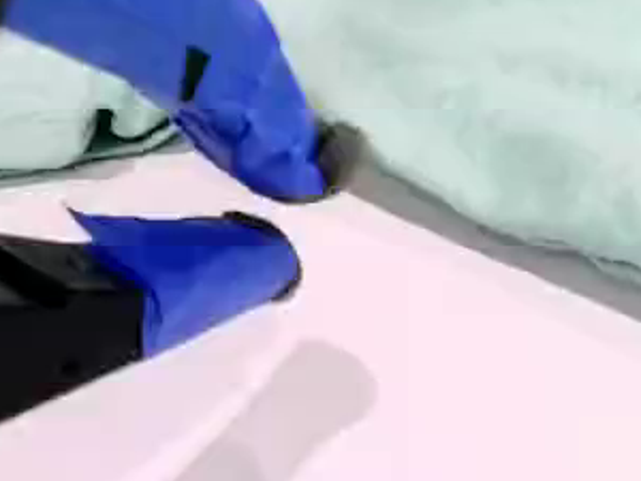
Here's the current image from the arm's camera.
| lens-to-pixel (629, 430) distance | 9.6 cm |
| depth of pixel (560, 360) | 10.6 cm |
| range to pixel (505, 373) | 10.8 cm |
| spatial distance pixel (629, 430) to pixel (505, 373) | 1.8 cm |
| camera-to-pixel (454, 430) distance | 10.5 cm |
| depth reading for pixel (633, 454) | 9.4 cm |
